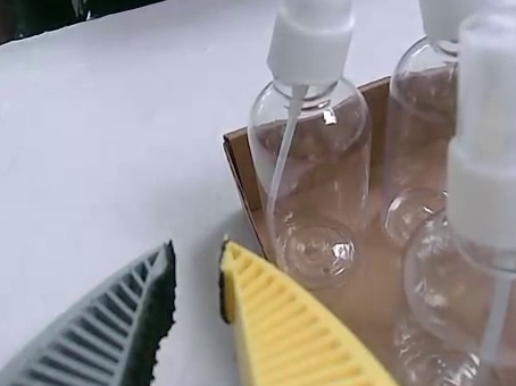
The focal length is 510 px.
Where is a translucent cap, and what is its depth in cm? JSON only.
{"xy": [315, 22], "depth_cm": 13.7}
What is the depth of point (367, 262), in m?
0.229
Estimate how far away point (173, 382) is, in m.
0.207
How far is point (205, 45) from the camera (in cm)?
35.5
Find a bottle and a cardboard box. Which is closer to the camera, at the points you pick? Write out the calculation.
Bottle: at (309, 126), depth: about 15.9 cm
Cardboard box: at (365, 302), depth: about 21.7 cm
Compare the depths: 15.9 < 21.7
Closer to the camera: bottle
